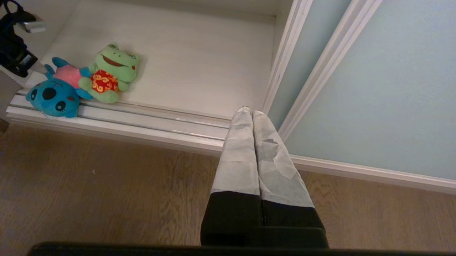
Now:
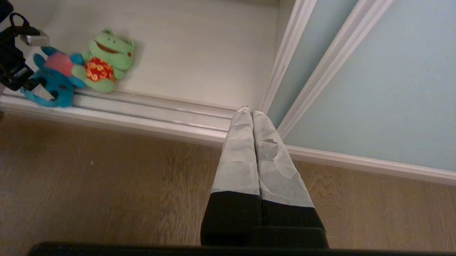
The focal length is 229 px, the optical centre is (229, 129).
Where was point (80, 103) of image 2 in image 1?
[85, 113]
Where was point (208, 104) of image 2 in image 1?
[208, 114]
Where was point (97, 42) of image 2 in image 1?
[103, 56]
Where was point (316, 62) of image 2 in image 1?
[309, 70]
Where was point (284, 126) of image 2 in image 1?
[281, 133]
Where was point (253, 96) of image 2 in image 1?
[251, 106]
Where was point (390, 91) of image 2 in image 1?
[378, 96]
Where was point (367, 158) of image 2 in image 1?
[362, 166]
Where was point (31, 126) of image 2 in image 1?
[35, 136]
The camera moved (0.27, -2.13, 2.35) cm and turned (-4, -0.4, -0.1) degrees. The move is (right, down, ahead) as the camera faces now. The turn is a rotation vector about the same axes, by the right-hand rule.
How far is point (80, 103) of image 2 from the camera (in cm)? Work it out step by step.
In image 1: (85, 113)
Lens distortion: small
Corrected for the turn = (85, 113) rotated by (4, 0.4, 0.1) degrees = (86, 97)
Parallax in x = 86 - 80 = 6 px, too small to triangulate
Depth by eye ≈ 71.2 cm
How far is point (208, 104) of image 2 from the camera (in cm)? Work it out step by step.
In image 1: (208, 114)
Lens distortion: small
Corrected for the turn = (208, 114) rotated by (4, 0.4, 0.1) degrees = (210, 98)
Parallax in y = 98 - 104 = -6 px, too small to triangulate
Depth by eye ≈ 73.0 cm
